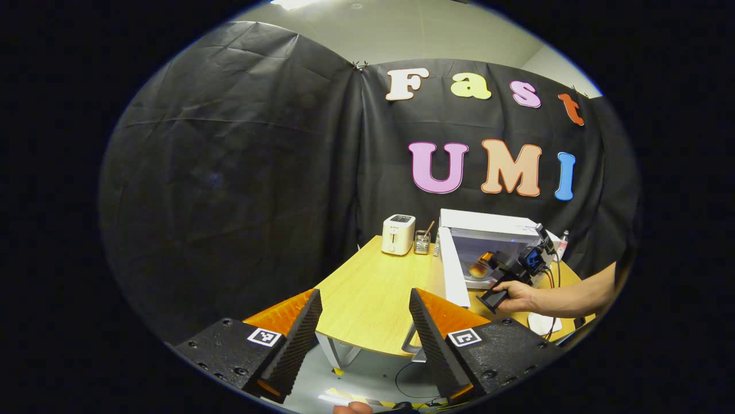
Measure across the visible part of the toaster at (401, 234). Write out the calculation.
Real size ~ 13.5 cm
Endpoints: (382, 233), (413, 236)
Apparent size = sqrt((413 - 382)**2 + (236 - 233)**2) = 31 px
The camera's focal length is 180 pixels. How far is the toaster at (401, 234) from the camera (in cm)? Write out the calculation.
Distance = focal length * real size / apparent size = 180 * 13.5 / 31 = 78.4 cm
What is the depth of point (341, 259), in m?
0.998
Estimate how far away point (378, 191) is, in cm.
102.3
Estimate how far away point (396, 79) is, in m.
0.853
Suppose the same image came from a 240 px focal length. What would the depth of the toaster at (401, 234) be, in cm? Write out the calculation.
Distance = focal length * real size / apparent size = 240 * 13.5 / 31 = 104.5 cm
